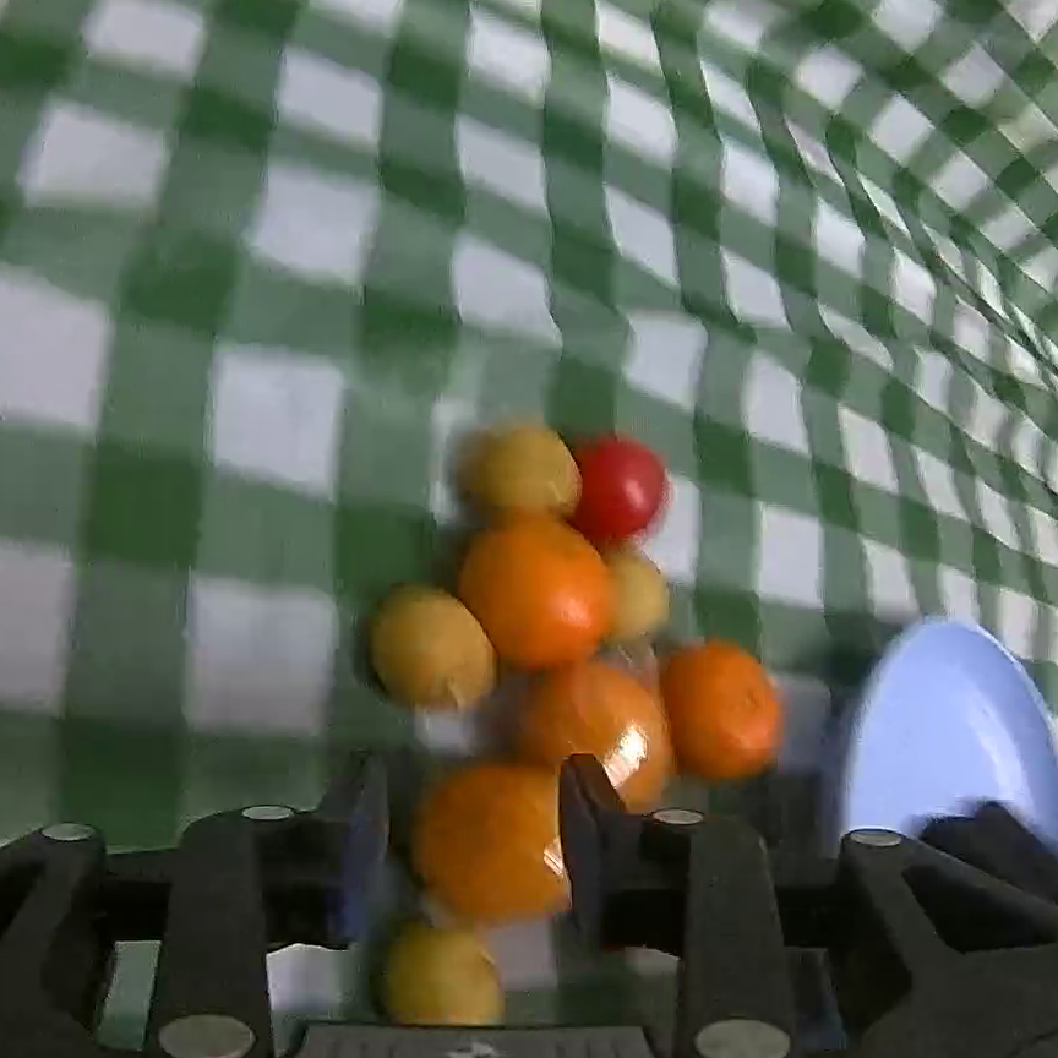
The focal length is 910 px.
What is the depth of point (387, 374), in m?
0.23
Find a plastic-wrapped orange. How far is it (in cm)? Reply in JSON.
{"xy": [589, 707], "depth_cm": 20.6}
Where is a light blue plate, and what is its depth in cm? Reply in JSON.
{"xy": [949, 729], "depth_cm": 32.6}
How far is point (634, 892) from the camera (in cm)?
9.6
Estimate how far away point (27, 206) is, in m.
0.18
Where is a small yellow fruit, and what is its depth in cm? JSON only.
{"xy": [432, 656], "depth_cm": 19.7}
